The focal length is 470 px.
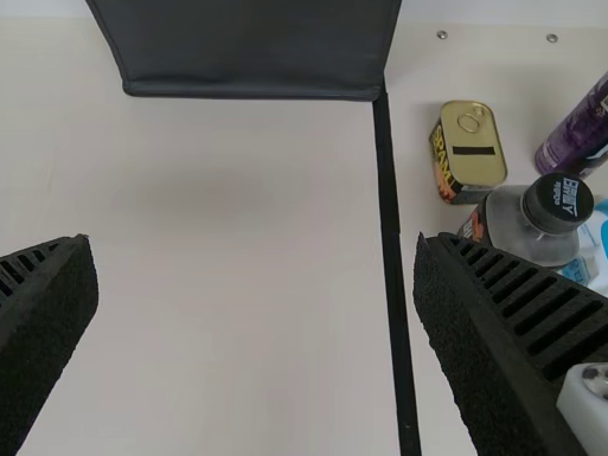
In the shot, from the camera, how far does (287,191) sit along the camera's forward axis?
0.497m

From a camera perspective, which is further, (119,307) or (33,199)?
(33,199)

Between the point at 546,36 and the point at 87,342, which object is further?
the point at 546,36

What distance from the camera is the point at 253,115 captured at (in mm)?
535

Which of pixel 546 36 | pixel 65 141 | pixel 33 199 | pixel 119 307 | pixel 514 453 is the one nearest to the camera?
pixel 514 453

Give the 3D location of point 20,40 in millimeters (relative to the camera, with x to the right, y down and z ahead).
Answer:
(-357, -236, 565)

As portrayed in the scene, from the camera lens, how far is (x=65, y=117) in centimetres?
52.1

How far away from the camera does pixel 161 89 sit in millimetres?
530

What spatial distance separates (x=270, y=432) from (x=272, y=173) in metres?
0.257

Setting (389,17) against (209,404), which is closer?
(209,404)

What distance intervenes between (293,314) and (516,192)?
0.221 meters

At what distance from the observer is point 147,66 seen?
50.5 centimetres

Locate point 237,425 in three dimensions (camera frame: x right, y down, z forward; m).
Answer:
(-0.057, 0.170, 0.401)

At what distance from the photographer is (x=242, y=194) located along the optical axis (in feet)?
1.613

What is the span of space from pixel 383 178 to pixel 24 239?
37.8cm

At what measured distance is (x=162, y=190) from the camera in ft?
1.603

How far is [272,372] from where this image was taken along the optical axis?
16.54 inches

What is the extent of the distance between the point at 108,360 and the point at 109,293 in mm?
63

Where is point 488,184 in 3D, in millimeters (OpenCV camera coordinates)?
(181, -43, 460)

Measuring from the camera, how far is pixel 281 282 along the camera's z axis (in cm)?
45.5

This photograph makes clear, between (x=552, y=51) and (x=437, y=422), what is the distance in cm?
48.9

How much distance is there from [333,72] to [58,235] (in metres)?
0.340

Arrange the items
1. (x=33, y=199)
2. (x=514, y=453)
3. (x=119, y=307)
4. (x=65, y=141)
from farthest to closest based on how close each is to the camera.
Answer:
(x=65, y=141), (x=33, y=199), (x=119, y=307), (x=514, y=453)
